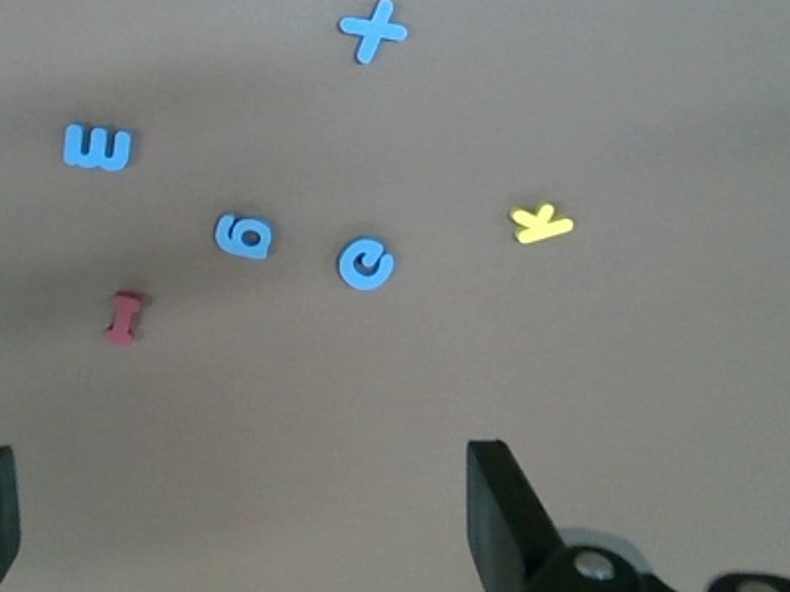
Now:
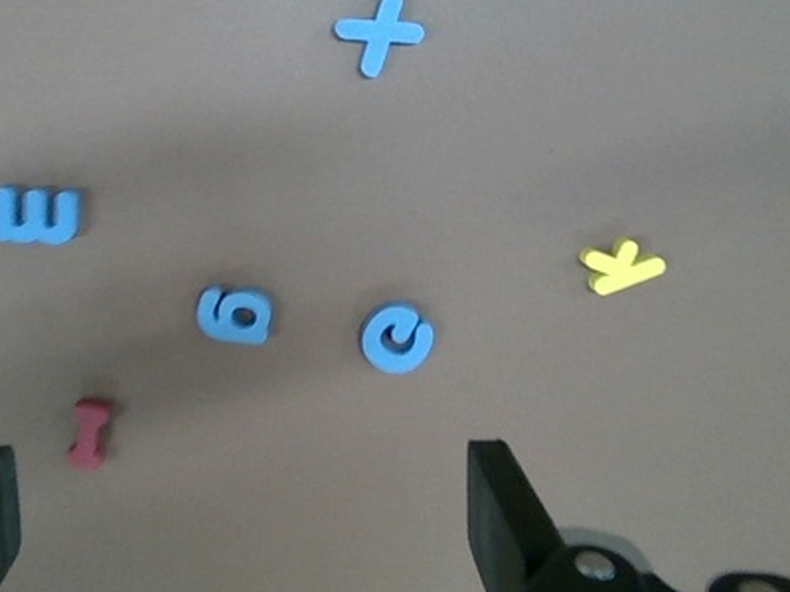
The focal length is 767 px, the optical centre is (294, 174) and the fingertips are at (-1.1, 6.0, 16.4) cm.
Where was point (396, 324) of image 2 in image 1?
[366, 253]
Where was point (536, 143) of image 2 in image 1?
[485, 123]
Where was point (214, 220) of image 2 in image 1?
[234, 161]
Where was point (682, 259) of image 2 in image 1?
[587, 221]
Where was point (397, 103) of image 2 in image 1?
[382, 85]
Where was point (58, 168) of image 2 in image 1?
[115, 112]
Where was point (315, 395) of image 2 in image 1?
[300, 302]
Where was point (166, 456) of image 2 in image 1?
[182, 341]
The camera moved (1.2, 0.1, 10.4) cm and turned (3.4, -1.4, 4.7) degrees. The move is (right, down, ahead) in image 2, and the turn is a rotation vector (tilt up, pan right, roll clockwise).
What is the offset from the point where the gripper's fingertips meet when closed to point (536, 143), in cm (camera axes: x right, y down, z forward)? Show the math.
Match in image 1: (485, 123)
Lens distortion: small
With the camera's turn undone = (485, 123) rotated by (-3.4, 1.4, -4.7) degrees = (501, 152)
Shift in x = 501 - 536 = -35 px
Pixels from centre = 501 - 294 = 207 px
Depth = (focal length * move right - pixels from centre * move ahead) / shift = (767 * 1.2 - 207 * 10.4) / (-35) = (920.4 - 2152.8) / (-35) = -1232.4 / (-35) = 35.2 cm
Right of the camera = (x - centre x) * depth / focal length = (536 - 294) * 35.2 / 767 = 11.1 cm
Down from the camera = (y - centre y) * depth / focal length = (143 - 174) * 35.2 / 767 = -1.4 cm
Offset = (right, down, depth) - fingertips = (11.1, -1.4, 35.2) - (-1.1, 6.0, 16.4) = (12.2, -7.4, 18.8) cm
Between the fingers? no
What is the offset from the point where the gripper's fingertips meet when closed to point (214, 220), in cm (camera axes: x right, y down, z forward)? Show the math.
Match in image 1: (234, 161)
Lens distortion: small
With the camera's turn undone = (234, 161) rotated by (-3.4, 1.4, -4.7) degrees = (254, 211)
Shift in x = 254 - 214 = 40 px
Pixels from centre = 254 - 294 = -40 px
Depth = (focal length * move right - pixels from centre * move ahead) / shift = (767 * 1.2 - (-40) * 10.4) / 40 = (920.4 - (-416)) / 40 = 1336.4 / 40 = 33.4 cm
Right of the camera = (x - centre x) * depth / focal length = (214 - 294) * 33.4 / 767 = -3.5 cm
Down from the camera = (y - centre y) * depth / focal length = (220 - 174) * 33.4 / 767 = 2.0 cm
Offset = (right, down, depth) - fingertips = (-3.5, 2.0, 33.4) - (-1.1, 6.0, 16.4) = (-2.4, -4.0, 17.0) cm
Between the fingers? no
